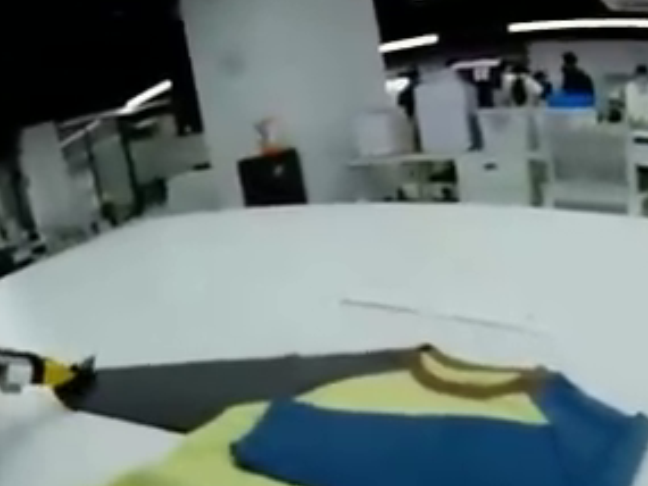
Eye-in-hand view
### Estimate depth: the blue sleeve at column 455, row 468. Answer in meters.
0.291 m.

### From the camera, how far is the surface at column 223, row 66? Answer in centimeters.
324.9 cm.

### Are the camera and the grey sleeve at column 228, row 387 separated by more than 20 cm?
Yes.

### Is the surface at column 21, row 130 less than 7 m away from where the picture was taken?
Yes.

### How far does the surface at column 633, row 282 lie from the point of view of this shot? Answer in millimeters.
561 mm.

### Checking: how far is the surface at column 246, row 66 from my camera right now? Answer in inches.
123.0 in.

